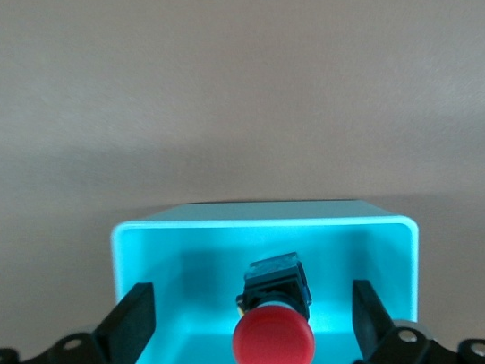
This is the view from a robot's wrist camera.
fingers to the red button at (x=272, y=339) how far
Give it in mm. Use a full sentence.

The distance separating the red button at (x=272, y=339) from the fingertips is 22 millimetres.

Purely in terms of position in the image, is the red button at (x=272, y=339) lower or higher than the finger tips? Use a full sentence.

In the image, the red button at (x=272, y=339) appears lower than the finger tips.

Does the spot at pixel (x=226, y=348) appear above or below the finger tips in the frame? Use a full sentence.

The spot at pixel (x=226, y=348) appears below the finger tips in the frame.

